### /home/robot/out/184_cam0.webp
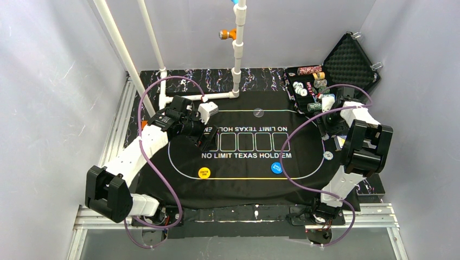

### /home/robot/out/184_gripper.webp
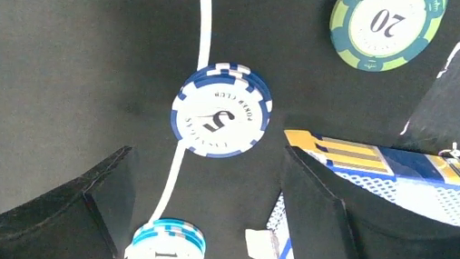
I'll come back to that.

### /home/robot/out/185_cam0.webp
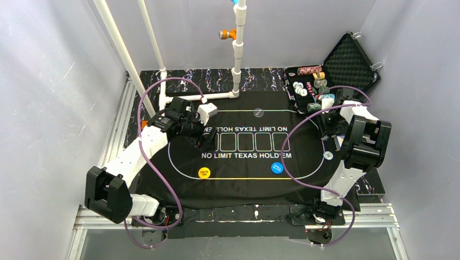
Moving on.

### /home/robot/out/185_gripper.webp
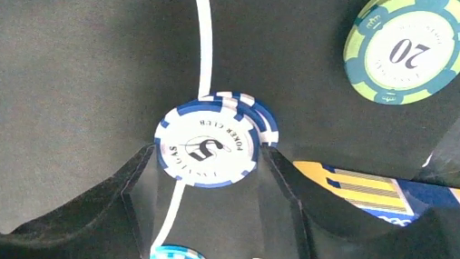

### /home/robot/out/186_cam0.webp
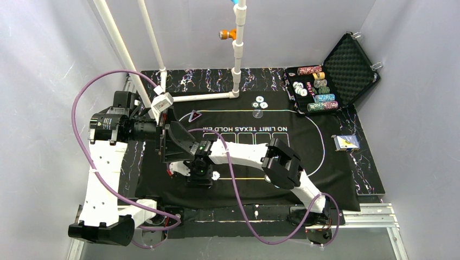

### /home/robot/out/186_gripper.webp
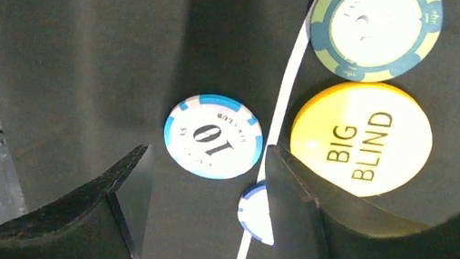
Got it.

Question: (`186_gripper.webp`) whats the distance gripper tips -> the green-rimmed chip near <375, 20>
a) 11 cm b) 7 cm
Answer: b

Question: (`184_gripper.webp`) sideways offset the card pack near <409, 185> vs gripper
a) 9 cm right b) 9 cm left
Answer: a

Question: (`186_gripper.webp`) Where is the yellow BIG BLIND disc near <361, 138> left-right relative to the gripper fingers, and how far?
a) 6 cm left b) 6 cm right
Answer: b

